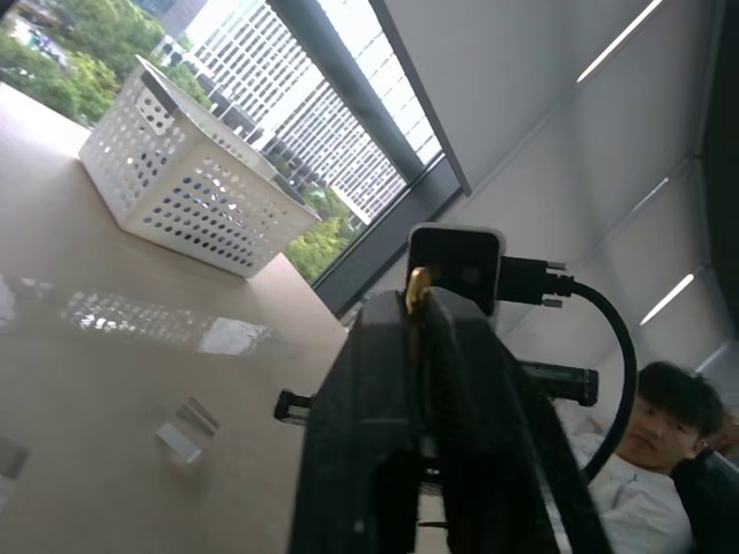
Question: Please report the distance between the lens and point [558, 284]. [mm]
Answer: I'd estimate 193 mm.

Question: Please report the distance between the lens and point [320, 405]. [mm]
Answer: I'd estimate 68 mm.

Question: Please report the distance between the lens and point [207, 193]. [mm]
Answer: I'd estimate 447 mm.

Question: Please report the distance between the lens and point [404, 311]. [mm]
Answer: I'd estimate 87 mm.

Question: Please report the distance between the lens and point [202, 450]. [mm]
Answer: I'd estimate 252 mm.

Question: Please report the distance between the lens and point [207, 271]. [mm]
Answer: I'd estimate 466 mm.

